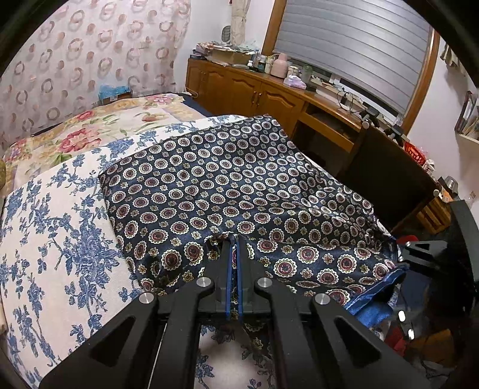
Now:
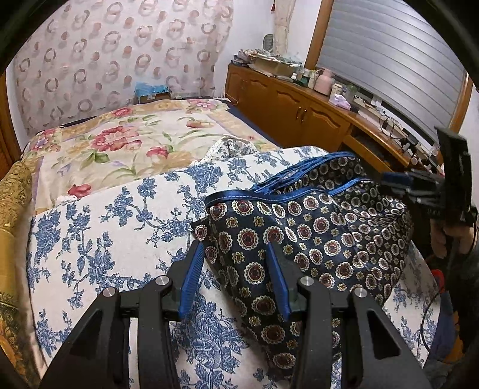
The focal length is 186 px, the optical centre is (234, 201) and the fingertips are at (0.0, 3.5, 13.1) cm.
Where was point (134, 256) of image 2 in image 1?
[61, 204]
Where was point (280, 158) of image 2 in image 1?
[190, 126]
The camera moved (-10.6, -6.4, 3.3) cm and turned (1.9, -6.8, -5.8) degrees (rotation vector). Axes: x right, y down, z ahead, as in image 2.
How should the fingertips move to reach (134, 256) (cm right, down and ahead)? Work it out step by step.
Same point in image 1: (61, 204)
Lens distortion: too large to triangulate
Depth by eye ~ 15.0 cm
Right of the camera ~ -9.3 cm
Down from the camera ~ 5.2 cm
Offset = (right, down, depth) - fingertips = (-9.3, 5.2, 15.0) - (0.0, 3.5, 13.1) = (-9.3, 1.7, 1.9) cm
If I closed now, would that point be between the fingertips? no
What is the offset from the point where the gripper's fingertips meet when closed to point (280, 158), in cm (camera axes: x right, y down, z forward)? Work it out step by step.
Same point in image 1: (190, 126)
Lens distortion: too large to triangulate
Depth by eye ~ 29.6 cm
Right of the camera ~ 7.6 cm
Down from the camera ~ -7.2 cm
Offset = (right, down, depth) - fingertips = (7.6, -7.2, 29.6) - (0.0, 3.5, 13.1) = (7.6, -10.7, 16.5) cm
If I closed now, would that point be between the fingertips? no
